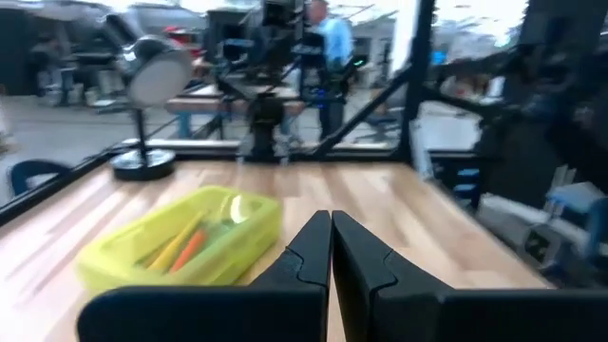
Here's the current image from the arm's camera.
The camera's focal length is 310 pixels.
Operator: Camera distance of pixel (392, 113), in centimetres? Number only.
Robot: 79.0
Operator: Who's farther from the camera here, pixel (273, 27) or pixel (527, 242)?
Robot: pixel (273, 27)
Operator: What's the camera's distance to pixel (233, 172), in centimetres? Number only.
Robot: 68.7
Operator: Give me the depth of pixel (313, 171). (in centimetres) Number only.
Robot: 71.5
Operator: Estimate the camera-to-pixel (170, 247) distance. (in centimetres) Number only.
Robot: 39.4
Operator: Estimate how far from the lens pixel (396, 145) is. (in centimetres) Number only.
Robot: 81.3
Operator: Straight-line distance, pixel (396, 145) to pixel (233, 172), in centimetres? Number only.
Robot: 42.7
